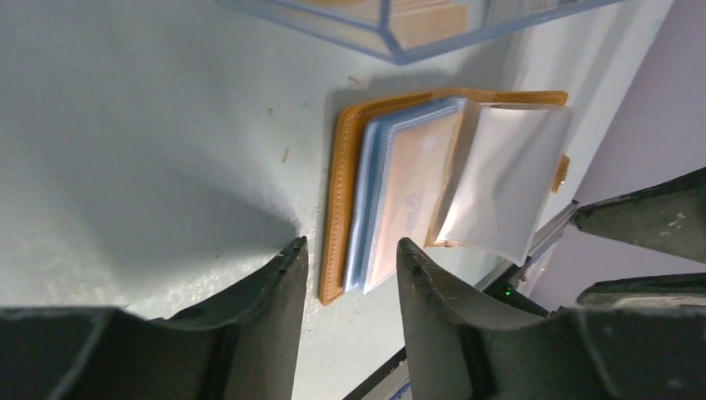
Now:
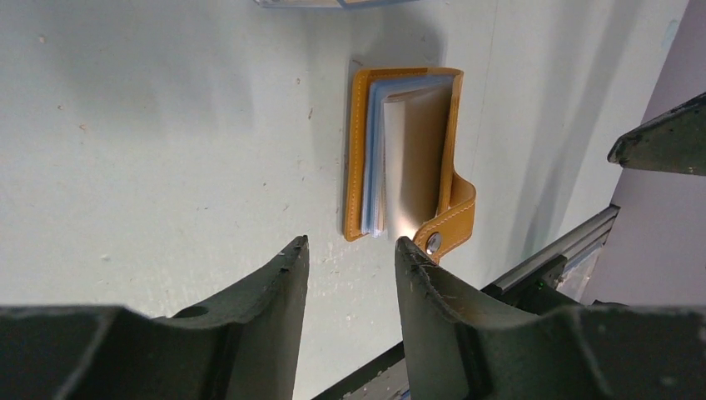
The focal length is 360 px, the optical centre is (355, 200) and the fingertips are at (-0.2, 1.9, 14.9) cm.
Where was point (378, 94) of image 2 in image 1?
[377, 130]
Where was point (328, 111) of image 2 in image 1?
[309, 149]
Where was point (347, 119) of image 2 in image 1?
[329, 160]
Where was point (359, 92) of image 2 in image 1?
[347, 131]
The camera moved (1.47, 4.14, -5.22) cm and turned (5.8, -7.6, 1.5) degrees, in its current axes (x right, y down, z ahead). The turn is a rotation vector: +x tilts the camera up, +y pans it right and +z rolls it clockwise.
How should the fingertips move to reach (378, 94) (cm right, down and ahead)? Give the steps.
Match in image 1: (377, 130)
Lens distortion: small
Without the rotation = (377, 130) rotated by (-5.8, 7.6, -1.5) degrees = (424, 165)
Disparity in y = 165 − 94 = 71 px
Pixels from centre = 165 − 200 = -35 px
Depth = (focal length × move down − pixels from centre × move ahead) / disparity = (360 × 4.14 − (-35) × (-5.22)) / 71 = (1490.4 − 182.7) / 71 = 1307.7 / 71 = 18.4 cm
Right of the camera = (x − centre x) × depth / focal length = (378 − 355) × 18.4 / 360 = 1.2 cm
Down from the camera = (y − centre y) × depth / focal length = (94 − 200) × 18.4 / 360 = -5.4 cm
Offset = (right, down, depth) − fingertips = (1.2, -5.4, 18.4) − (-0.2, 1.9, 14.9) = (1.4, -7.3, 3.5) cm
If I closed now, would that point be between the fingertips? no
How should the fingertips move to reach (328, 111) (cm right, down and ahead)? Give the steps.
Match in image 1: (309, 149)
Lens distortion: small
Without the rotation = (309, 149) rotated by (-5.8, 7.6, -1.5) degrees = (356, 187)
Disparity in y = 187 − 111 = 76 px
Pixels from centre = 187 − 200 = -13 px
Depth = (focal length × move down − pixels from centre × move ahead) / disparity = (360 × 4.14 − (-13) × (-5.22)) / 76 = (1490.4 − 67.86) / 76 = 1422.54 / 76 = 18.7 cm
Right of the camera = (x − centre x) × depth / focal length = (328 − 355) × 18.7 / 360 = -1.4 cm
Down from the camera = (y − centre y) × depth / focal length = (111 − 200) × 18.7 / 360 = -4.6 cm
Offset = (right, down, depth) − fingertips = (-1.4, -4.6, 18.7) − (-0.2, 1.9, 14.9) = (-1.2, -6.5, 3.8) cm
If I closed now, would that point be between the fingertips? no
